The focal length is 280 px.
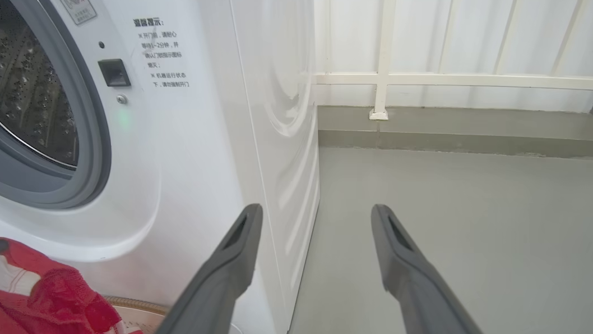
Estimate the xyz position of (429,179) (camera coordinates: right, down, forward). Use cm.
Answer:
(45.9, 4.2, 93.1)

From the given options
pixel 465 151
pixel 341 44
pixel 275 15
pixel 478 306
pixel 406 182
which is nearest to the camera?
pixel 275 15

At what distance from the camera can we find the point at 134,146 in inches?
11.49

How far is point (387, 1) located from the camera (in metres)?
0.976

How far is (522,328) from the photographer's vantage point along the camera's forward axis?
18.91 inches

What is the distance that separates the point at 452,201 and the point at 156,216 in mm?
817

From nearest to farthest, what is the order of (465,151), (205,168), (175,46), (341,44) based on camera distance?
(175,46) → (205,168) → (465,151) → (341,44)

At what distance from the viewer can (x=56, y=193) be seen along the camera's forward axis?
36.3 cm

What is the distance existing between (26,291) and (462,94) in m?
1.464

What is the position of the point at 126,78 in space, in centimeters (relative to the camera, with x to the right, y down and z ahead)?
(-14.9, -7.7, 25.1)

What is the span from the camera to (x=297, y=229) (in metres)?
0.538

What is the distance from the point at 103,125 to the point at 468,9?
1.282 metres

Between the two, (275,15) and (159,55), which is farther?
(275,15)

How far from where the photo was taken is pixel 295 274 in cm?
53.3

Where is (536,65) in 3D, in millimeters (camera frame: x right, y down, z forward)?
(972, -412, 1083)

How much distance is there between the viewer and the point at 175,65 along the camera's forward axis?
0.707 ft

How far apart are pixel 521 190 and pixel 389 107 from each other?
64.0 centimetres

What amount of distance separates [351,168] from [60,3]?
88.7 cm

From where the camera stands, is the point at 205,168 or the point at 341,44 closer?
the point at 205,168

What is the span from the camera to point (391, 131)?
1.092 meters

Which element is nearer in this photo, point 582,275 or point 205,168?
point 205,168

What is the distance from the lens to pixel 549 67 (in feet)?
3.521

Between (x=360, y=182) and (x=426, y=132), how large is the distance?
1.202ft
